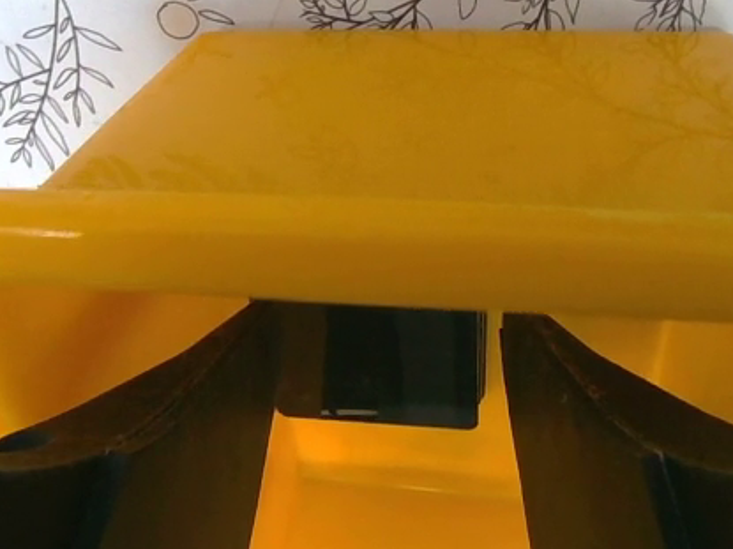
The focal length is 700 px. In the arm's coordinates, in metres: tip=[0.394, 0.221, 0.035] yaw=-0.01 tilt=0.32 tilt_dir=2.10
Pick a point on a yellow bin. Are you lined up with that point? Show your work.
Yellow bin: at (620, 184)
Where the gripper would land: (403, 262)
Gap right in the picture ≈ 0.034 m
Gap up in the picture ≈ 0.059 m
Picture right, in the arm's axes = (cos(yaw), sin(yaw)) = (cos(-0.01), sin(-0.01)) = (1.000, -0.010)
Picture up, in the arm's axes = (-sin(yaw), cos(yaw)) = (0.010, 1.000)
Move = gap right × picture right + gap up × picture up = 0.034 × (1.000, -0.010) + 0.059 × (0.010, 1.000) = (0.035, 0.059) m
Goal = tip + move = (0.394, 0.221) + (0.035, 0.059) = (0.429, 0.280) m
Length of the move = √(0.035² + 0.059²) = 0.069 m
Lined up (within 0.02 m)? 0.069 ≥ 0.02, so no
